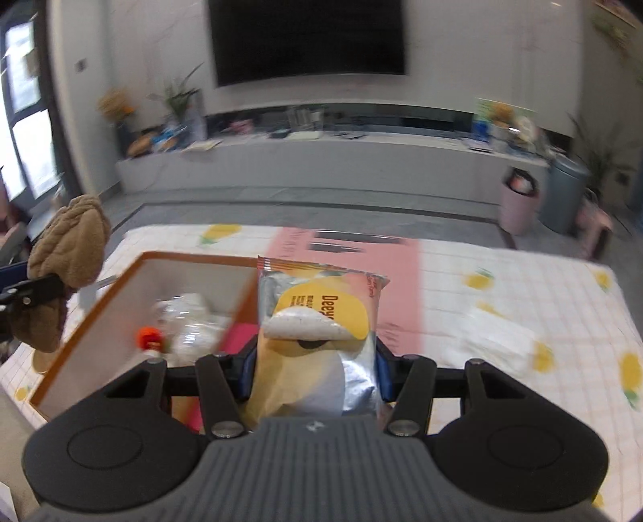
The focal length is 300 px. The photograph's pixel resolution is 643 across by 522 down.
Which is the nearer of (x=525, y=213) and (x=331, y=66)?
(x=525, y=213)

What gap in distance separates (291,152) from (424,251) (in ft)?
4.42

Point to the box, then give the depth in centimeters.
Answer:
(132, 305), 38.6 centimeters

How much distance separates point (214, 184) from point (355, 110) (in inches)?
41.39

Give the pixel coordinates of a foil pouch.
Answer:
(322, 309)

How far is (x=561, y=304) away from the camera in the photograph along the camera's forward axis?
1.328ft

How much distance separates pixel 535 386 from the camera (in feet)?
1.00

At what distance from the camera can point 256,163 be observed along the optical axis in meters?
1.76

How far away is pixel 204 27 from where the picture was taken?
1.44 m

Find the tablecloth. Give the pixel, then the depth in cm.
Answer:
(502, 281), 46.7 cm

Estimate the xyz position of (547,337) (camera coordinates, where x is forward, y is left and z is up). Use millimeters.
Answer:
(360, -357, -105)

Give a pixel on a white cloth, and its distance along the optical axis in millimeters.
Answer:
(494,345), 339 millimeters

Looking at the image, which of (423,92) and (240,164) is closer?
(423,92)

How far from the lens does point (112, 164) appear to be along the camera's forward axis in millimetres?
2106

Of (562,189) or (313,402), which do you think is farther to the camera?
(562,189)

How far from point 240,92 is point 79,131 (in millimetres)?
1421

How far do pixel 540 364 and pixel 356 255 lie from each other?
1.205 feet

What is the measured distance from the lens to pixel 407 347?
386 millimetres

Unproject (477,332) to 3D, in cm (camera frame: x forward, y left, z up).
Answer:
(36.0, -21.6, -8.4)

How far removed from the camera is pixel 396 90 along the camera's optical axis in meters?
1.53

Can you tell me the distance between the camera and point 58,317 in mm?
143
